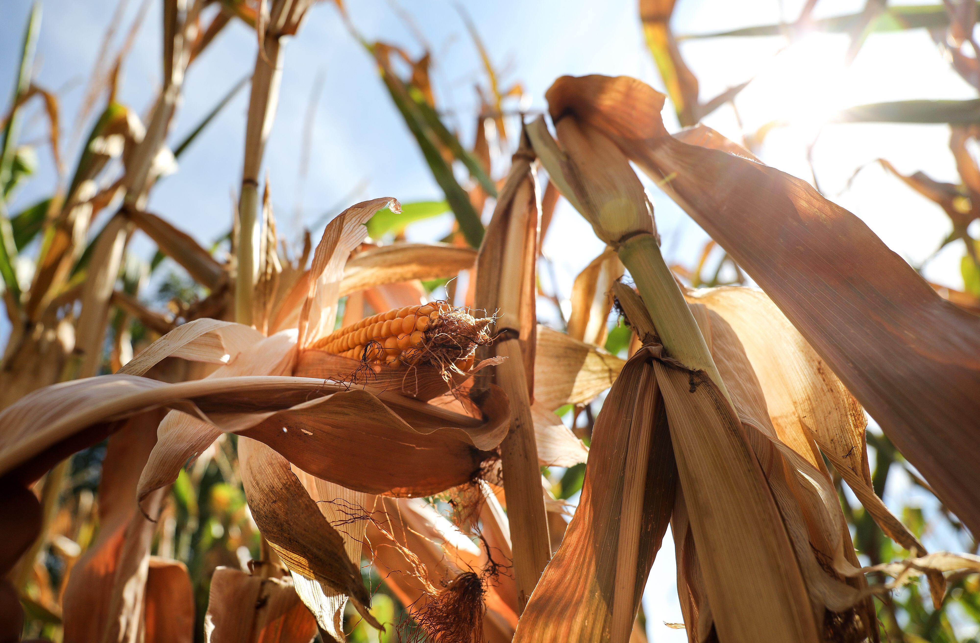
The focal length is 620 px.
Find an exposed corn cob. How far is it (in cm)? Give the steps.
Location: (411, 335)
Endpoints: (311, 347), (485, 329)
Apparent size = √((485 - 311)² + (347 - 329)²) = 175 px
Physical size ≈ 12.4 cm
Distance from the camera = focal length · physical size / apparent size = 620 · 12.4 / 175 = 43.9 cm
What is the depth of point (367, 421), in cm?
38.9
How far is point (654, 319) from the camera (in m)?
0.419
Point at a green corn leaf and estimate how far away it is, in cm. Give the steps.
Location: (438, 167)
Endpoints: (383, 70), (479, 245)
Apparent size = √((479 - 383)² + (245 - 70)²) = 200 px
Physical size ≈ 24.9 cm
Distance from the camera = focal length · physical size / apparent size = 620 · 24.9 / 200 = 77.2 cm
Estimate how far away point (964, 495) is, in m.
0.317
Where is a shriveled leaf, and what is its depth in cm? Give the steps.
Location: (295, 522)
Endpoints: (238, 442), (362, 611)
Apparent size = √((362 - 238)² + (611 - 442)²) = 210 px
Physical size ≈ 13.6 cm
Distance from the camera = focal length · physical size / apparent size = 620 · 13.6 / 210 = 40.2 cm
